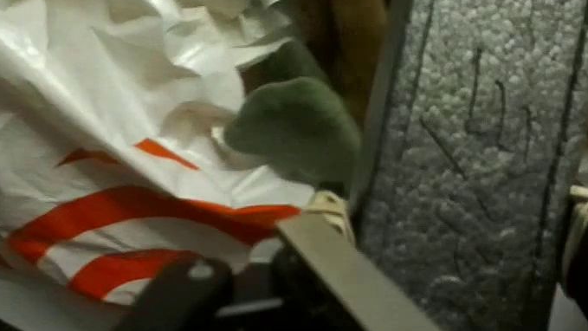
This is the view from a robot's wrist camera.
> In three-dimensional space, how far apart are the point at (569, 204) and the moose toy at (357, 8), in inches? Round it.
Close to 7 inches.
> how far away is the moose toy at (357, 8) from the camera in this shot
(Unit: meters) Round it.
That's 0.32 meters.
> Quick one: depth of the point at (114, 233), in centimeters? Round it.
I'd estimate 39 centimeters.
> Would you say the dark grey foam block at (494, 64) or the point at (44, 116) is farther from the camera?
The point at (44, 116) is farther.
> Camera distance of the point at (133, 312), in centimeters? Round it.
Estimated at 10 centimeters.
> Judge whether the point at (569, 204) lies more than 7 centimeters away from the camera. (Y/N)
Y
